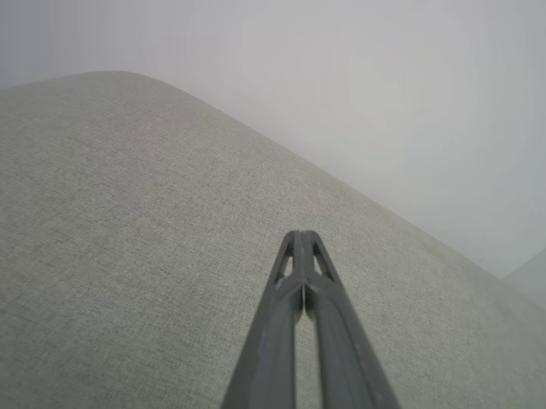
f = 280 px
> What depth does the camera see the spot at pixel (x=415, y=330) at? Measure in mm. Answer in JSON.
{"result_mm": 275}
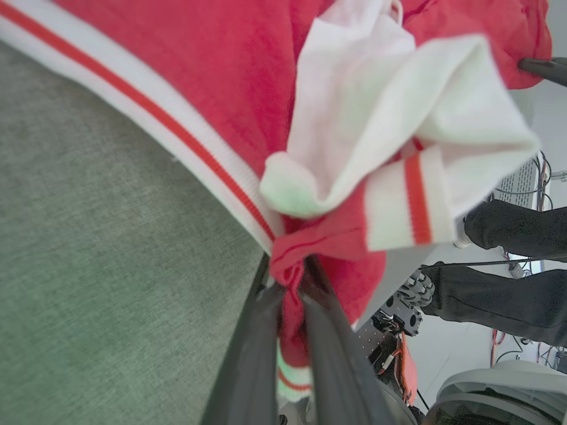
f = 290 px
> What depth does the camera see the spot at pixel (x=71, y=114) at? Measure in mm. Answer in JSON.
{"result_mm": 95}
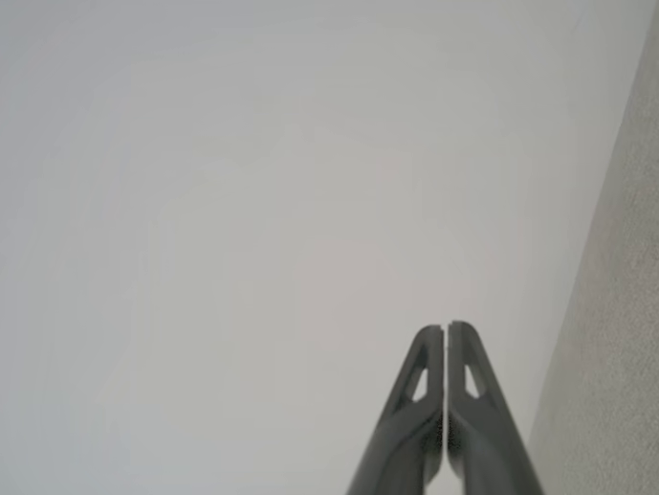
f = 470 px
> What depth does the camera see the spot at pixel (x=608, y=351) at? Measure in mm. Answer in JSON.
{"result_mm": 321}
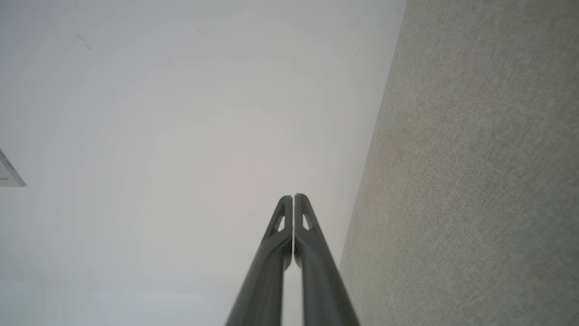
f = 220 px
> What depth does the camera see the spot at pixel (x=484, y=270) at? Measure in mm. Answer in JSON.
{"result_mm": 157}
